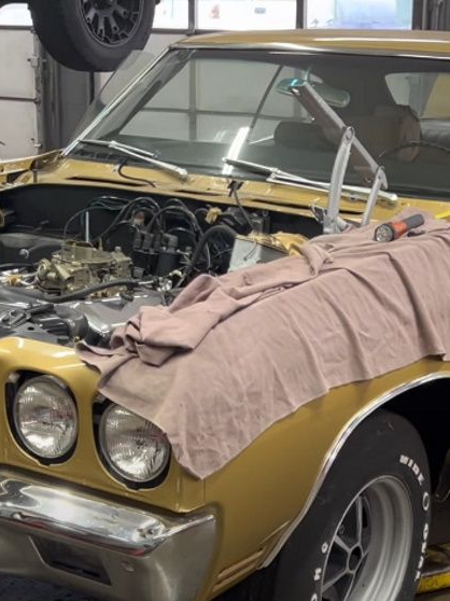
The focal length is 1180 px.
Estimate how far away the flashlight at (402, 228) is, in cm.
287.5
